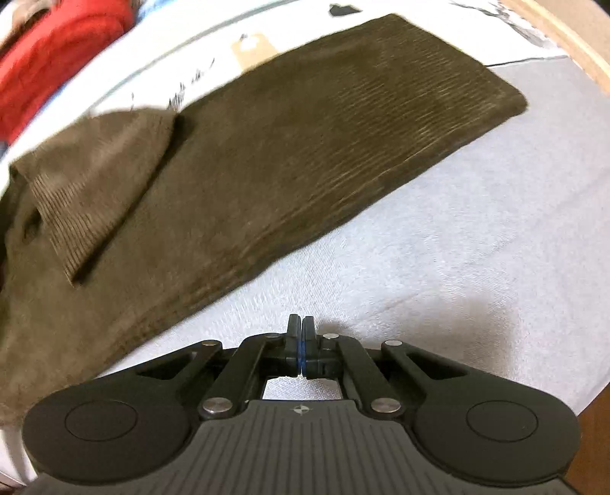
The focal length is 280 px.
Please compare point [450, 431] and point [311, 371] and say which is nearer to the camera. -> point [450, 431]
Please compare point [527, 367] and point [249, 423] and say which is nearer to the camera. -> point [249, 423]
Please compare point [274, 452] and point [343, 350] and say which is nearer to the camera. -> point [274, 452]
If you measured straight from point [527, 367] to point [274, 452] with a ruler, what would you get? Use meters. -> 0.210
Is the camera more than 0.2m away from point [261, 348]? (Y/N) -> N
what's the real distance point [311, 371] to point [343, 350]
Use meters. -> 0.013
